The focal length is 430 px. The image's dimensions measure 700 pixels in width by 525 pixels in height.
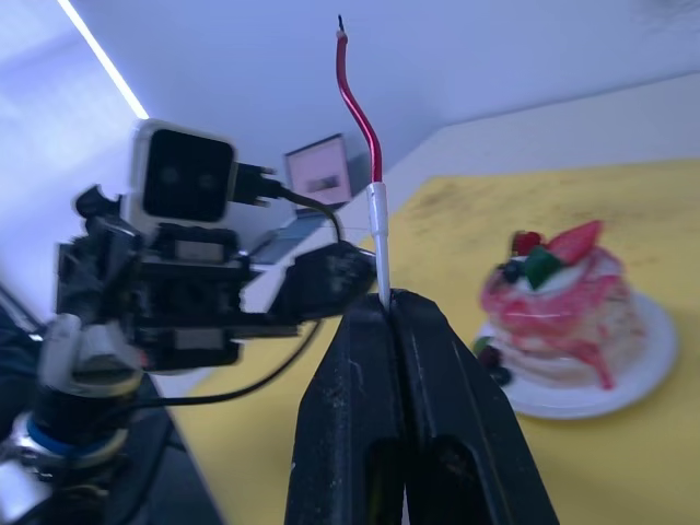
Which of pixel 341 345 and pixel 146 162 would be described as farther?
pixel 146 162

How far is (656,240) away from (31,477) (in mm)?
495

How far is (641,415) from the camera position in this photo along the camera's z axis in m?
0.23

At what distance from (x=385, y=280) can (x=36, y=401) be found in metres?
0.32

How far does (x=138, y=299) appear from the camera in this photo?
176 mm

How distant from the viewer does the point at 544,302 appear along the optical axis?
236mm

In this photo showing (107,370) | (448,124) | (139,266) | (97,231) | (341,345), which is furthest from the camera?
(448,124)

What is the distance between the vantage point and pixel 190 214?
21.0 cm

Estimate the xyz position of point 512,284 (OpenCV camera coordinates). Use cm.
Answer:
(9.6, 1.2, 25.5)

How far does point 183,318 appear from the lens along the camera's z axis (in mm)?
177

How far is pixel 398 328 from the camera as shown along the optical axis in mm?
80

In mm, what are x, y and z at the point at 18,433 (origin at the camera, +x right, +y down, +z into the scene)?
(-237, 118, 292)

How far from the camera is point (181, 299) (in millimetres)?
180

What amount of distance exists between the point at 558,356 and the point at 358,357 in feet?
0.70

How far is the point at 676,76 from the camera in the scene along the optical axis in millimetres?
571

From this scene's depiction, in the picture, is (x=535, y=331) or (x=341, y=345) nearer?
(x=341, y=345)

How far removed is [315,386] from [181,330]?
123 mm

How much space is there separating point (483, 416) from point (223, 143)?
18.6 centimetres

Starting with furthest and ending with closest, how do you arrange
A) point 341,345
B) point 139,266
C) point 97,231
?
point 97,231 → point 139,266 → point 341,345

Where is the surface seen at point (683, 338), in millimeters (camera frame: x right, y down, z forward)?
(201, 44, 255)

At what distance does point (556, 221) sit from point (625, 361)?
20.9 cm

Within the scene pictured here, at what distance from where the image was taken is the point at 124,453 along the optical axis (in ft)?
1.08

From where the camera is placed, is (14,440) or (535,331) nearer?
(535,331)
